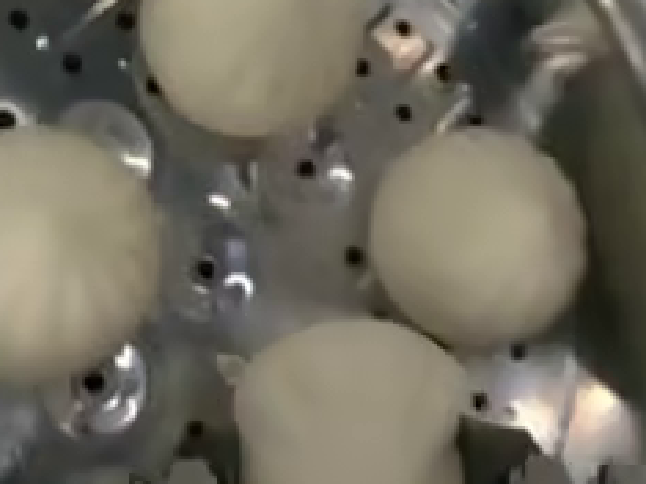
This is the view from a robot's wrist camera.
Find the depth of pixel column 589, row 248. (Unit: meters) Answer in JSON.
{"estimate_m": 0.297}
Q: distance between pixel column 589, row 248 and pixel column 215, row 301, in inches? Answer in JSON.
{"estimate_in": 4.9}
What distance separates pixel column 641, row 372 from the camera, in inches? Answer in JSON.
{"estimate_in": 11.0}
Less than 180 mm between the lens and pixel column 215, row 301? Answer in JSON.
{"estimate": false}
